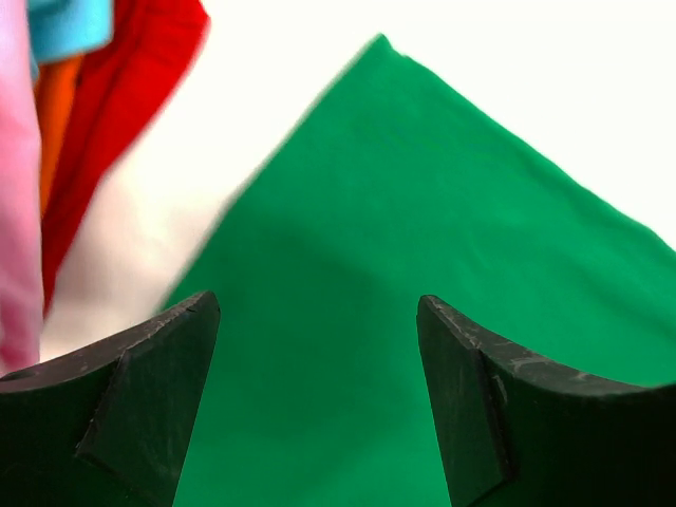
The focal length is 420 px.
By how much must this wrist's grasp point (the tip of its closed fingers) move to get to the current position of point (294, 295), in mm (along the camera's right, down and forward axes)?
(-11, 1, 43)

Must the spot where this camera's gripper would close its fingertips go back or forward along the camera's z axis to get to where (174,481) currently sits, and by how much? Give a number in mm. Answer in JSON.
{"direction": "back", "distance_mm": 37}

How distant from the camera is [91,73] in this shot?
181 millimetres

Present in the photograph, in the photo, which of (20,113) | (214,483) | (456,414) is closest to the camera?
(456,414)

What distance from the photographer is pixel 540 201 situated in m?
0.197

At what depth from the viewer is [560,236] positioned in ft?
0.640

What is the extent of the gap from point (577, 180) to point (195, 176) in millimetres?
184

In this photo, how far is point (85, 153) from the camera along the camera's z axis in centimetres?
19.2

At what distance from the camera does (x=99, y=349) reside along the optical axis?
9.3cm

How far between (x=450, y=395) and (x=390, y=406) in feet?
0.280

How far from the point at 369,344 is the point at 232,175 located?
102 millimetres

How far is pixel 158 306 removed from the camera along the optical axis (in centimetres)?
19.3

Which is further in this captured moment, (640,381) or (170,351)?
(640,381)

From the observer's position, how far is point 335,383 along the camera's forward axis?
18.9 centimetres

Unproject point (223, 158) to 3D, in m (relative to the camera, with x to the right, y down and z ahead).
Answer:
(-0.051, -0.048, 0.200)

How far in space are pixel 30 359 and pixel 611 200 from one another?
0.256 m

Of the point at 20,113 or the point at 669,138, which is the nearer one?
the point at 20,113

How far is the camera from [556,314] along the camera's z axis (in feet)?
0.628

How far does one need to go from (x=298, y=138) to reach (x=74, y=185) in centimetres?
10.7

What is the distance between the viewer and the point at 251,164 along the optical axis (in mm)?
199

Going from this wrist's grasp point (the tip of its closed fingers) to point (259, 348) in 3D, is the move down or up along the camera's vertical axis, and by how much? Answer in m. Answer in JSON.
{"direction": "down", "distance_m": 0.025}

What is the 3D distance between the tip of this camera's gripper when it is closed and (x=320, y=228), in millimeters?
55

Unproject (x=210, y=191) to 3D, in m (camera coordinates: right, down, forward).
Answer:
(-0.057, -0.031, 0.198)

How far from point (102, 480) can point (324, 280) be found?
0.413 feet

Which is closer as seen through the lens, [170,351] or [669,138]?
[170,351]

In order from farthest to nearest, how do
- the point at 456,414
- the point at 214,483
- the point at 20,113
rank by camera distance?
the point at 214,483, the point at 20,113, the point at 456,414

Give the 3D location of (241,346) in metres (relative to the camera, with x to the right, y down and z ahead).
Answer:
(-0.041, 0.041, 0.191)
